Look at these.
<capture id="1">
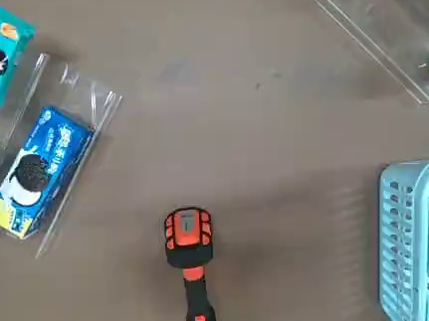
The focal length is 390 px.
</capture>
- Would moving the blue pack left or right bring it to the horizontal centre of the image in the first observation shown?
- Right
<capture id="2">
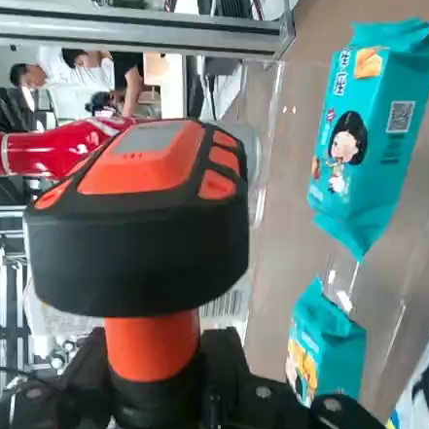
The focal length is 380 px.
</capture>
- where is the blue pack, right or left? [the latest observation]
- Right
